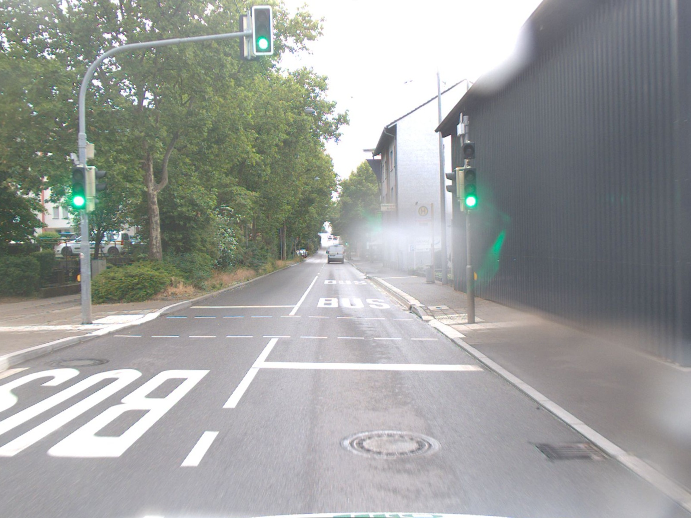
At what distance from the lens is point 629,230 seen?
34.6 ft

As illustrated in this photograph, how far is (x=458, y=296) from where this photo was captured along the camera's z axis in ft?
71.3

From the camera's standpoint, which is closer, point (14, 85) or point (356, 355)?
point (356, 355)

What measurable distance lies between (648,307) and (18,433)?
8253 millimetres

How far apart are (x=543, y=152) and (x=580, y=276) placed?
322cm

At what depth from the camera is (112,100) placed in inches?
836

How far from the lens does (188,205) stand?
25658 millimetres

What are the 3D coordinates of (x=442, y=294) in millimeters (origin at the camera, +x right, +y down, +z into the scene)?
(3201, 1106, 22923)

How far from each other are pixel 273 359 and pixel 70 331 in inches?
211

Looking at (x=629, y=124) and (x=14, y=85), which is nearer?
(x=629, y=124)

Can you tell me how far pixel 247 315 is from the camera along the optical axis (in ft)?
57.4

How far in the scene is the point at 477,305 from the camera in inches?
723

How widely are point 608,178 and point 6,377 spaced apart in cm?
932

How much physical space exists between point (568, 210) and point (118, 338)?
28.6ft

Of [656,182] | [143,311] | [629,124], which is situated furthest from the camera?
[143,311]

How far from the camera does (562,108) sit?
1358 cm

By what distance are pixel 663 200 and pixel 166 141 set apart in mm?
20188

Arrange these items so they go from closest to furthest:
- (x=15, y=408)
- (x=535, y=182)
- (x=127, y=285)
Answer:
(x=15, y=408) → (x=535, y=182) → (x=127, y=285)

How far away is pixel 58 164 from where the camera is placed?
23.6 meters

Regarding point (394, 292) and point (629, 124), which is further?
point (394, 292)

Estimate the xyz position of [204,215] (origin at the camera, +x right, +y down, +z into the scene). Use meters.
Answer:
(-5.37, -1.59, 26.67)

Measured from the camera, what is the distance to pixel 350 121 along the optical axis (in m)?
48.0

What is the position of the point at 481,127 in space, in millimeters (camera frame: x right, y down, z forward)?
(4061, -3763, 20817)
